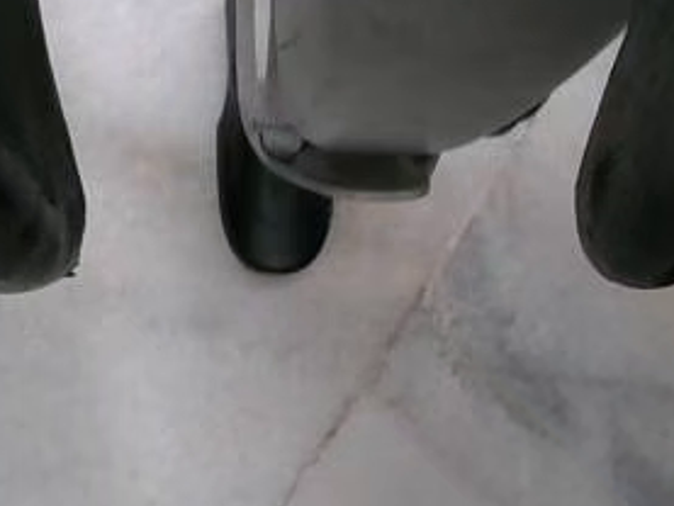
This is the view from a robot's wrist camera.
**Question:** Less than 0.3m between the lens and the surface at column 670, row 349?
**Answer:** no

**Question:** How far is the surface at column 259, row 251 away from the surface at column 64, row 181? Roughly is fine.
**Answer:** ~0.48m

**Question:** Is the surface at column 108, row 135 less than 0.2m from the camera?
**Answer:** no

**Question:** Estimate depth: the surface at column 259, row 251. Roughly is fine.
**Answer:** It's 0.57m away.

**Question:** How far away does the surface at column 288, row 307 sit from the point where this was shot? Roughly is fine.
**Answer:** It's roughly 0.59m from the lens.

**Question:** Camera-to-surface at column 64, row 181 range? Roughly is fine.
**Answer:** I'd estimate 0.10m.

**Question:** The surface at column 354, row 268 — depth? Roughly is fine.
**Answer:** 0.60m, roughly.

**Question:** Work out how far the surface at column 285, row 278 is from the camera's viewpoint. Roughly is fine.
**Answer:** 0.59m.

